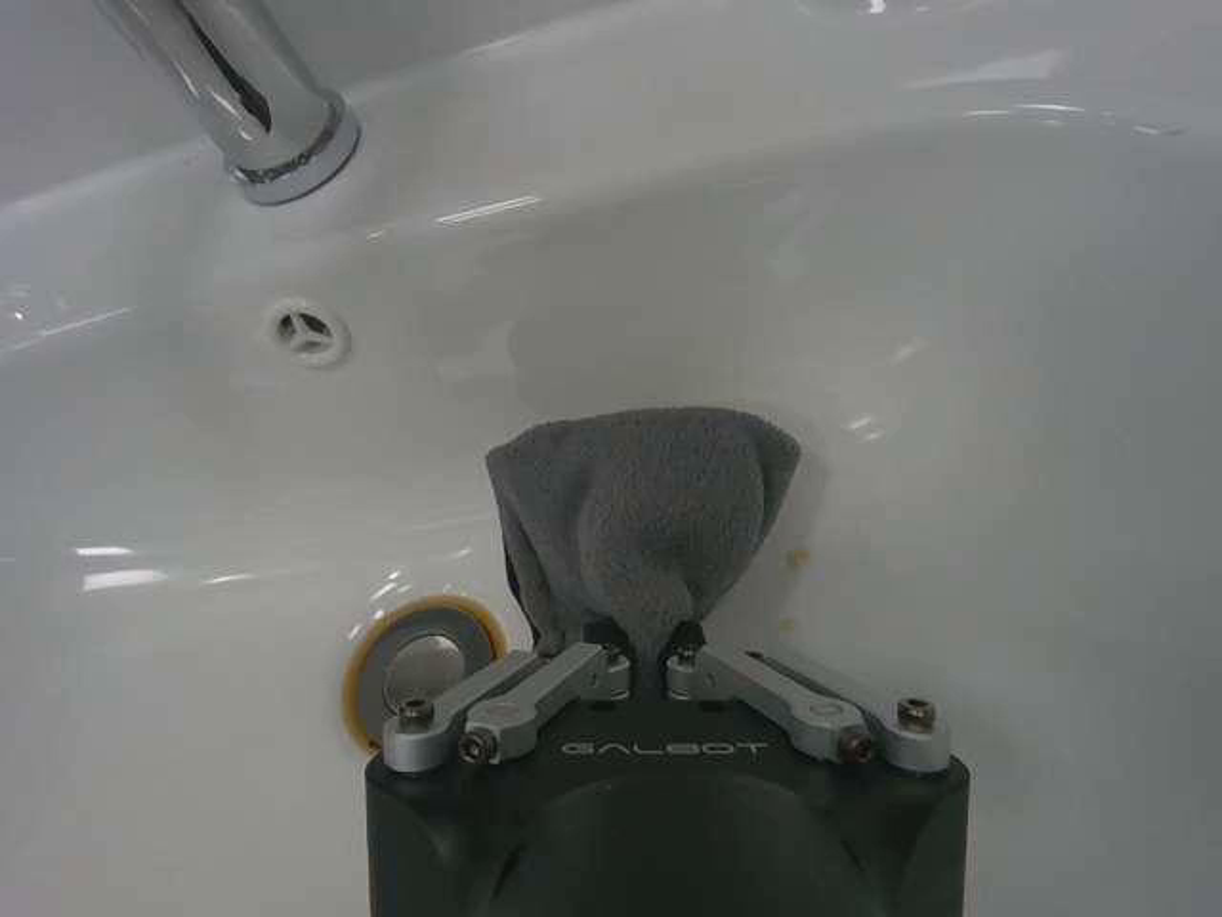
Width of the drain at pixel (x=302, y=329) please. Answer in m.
Close to 0.03 meters.
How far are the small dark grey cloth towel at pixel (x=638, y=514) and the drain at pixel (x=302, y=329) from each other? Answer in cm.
It's about 15 centimeters.
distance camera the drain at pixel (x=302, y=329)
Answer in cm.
26 centimeters, roughly.
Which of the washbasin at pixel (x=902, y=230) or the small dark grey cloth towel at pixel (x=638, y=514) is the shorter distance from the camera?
The small dark grey cloth towel is in front.
